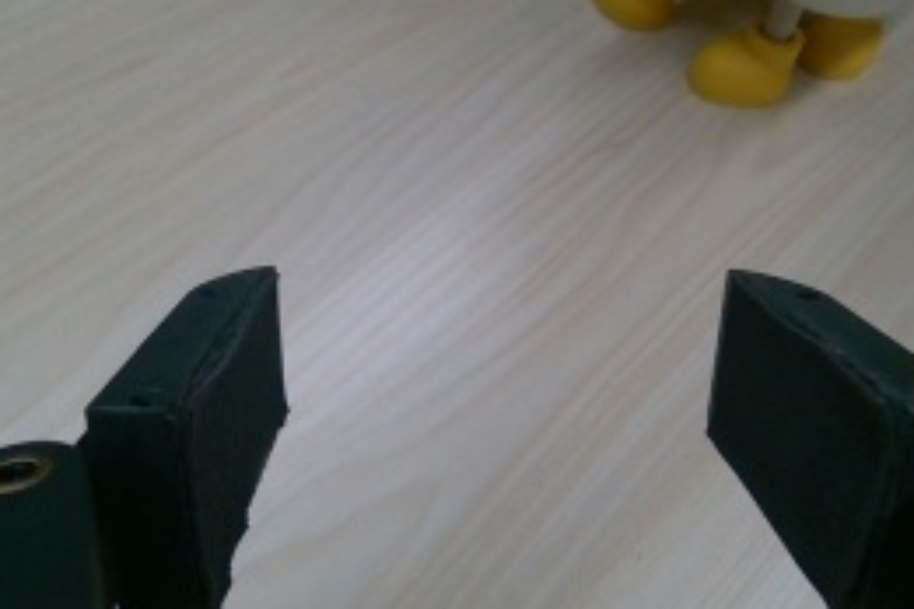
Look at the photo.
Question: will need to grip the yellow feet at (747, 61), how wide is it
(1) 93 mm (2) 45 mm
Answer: (2) 45 mm

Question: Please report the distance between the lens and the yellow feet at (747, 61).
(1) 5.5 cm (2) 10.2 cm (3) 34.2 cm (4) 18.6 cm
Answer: (3) 34.2 cm

